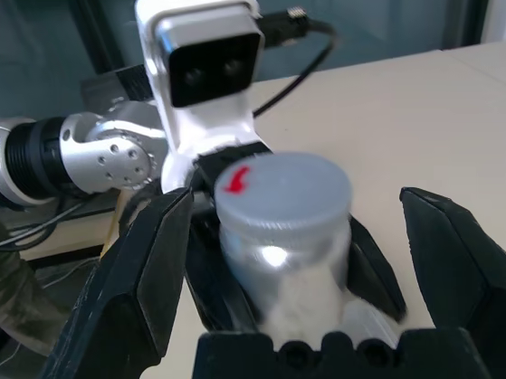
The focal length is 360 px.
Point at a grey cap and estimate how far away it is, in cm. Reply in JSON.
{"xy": [277, 195], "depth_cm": 12.6}
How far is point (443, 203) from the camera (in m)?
0.10
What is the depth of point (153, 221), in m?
0.10
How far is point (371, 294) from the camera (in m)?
0.14
